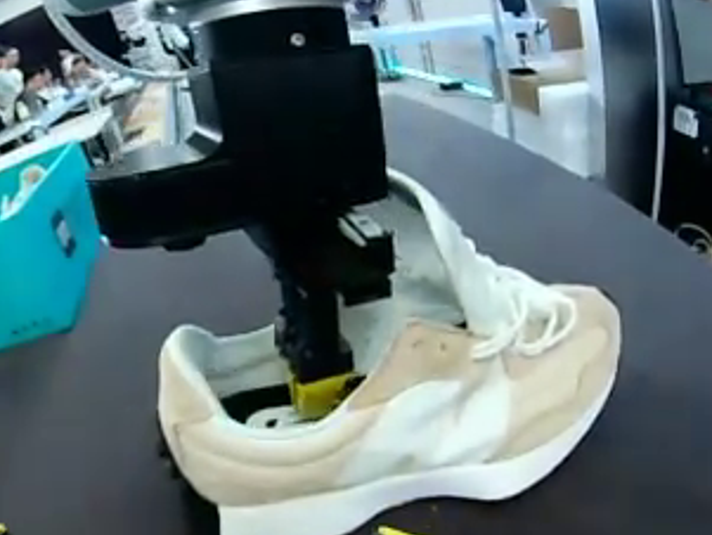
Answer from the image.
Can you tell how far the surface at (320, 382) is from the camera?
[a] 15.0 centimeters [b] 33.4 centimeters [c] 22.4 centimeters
c
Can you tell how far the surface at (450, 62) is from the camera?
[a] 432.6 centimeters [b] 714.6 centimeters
a
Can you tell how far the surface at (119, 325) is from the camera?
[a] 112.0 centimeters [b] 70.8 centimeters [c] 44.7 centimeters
c
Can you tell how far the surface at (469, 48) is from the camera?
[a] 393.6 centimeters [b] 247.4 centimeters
a
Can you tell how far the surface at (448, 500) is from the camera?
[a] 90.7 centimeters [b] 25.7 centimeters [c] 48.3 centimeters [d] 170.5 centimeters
b
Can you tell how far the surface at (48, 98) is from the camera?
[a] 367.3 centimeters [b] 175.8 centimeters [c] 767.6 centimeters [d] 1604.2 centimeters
a
